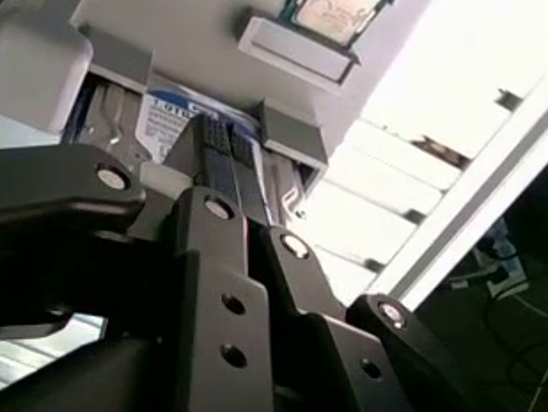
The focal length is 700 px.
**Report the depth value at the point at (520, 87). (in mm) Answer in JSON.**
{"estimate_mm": 375}

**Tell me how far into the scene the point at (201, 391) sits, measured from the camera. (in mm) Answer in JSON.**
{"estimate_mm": 76}

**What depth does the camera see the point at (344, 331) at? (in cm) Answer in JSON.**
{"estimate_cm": 10.5}

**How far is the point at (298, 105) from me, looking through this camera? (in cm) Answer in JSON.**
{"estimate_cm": 36.1}

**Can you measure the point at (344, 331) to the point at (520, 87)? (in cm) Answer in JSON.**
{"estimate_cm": 30.3}

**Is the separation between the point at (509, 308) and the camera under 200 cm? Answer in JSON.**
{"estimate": true}

